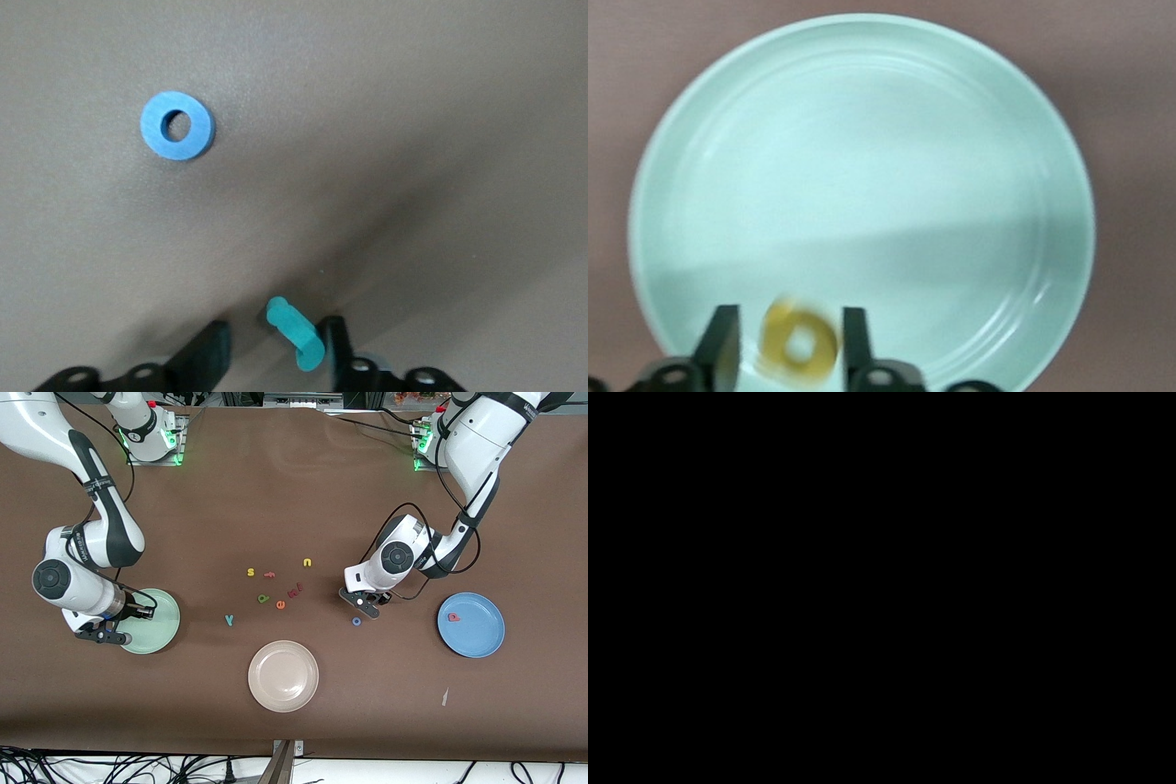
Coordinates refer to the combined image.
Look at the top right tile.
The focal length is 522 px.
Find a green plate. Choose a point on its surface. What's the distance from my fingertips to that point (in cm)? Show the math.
Where the fingertips would meet: at (792, 338), depth ≈ 16.4 cm
Green plate: at (904, 163), depth ≈ 23.6 cm
Ahead = object depth - fingertip depth = 23.6 - 16.4 = 7.2 cm
Right of the fingertips ≈ 4.6 cm
Down from the fingertips ≈ -5.4 cm
Total distance = √(ahead² + right² + down²) = √(7.2² + 4.6² + (-5.4)²) = 10.1 cm
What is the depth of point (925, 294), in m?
0.247
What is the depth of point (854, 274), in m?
0.247
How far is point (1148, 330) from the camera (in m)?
0.256
